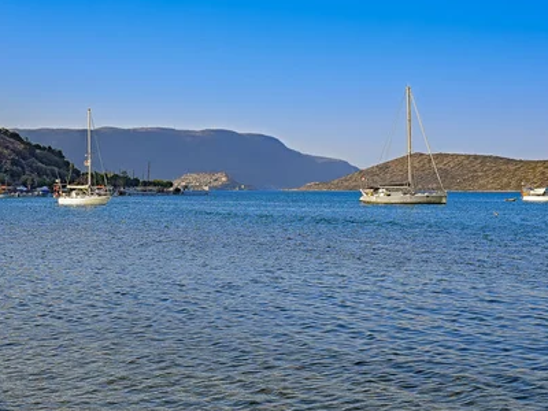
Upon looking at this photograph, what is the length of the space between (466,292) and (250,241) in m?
30.2

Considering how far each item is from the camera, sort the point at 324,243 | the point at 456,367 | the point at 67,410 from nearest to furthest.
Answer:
the point at 67,410 → the point at 456,367 → the point at 324,243

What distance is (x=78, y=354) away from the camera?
19.4 metres

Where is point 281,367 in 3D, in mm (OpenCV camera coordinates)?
(168, 3728, 18123)

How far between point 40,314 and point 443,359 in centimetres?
1290

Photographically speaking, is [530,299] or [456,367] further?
[530,299]

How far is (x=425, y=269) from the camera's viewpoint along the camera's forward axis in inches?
1544

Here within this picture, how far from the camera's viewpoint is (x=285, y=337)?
21425mm

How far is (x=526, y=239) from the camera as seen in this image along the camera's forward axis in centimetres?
6307

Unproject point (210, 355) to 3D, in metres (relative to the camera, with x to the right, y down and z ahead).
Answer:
(-1.57, 3.69, 19.34)

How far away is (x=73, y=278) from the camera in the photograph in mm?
34496

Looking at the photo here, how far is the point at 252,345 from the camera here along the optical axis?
66.9 feet

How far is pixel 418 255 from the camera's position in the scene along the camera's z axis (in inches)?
1860

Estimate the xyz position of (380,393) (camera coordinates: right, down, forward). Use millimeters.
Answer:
(2132, 3791, 15979)

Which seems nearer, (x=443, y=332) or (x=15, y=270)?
(x=443, y=332)

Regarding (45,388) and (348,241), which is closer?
(45,388)

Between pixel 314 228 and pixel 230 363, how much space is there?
61.5 metres

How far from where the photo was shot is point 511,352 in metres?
19.6

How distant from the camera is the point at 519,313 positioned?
2561 cm

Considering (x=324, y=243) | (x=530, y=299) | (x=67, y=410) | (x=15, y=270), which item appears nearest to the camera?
(x=67, y=410)

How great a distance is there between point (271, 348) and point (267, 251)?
1188 inches

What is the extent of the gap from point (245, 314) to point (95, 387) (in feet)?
30.0

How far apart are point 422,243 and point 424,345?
38.0 m
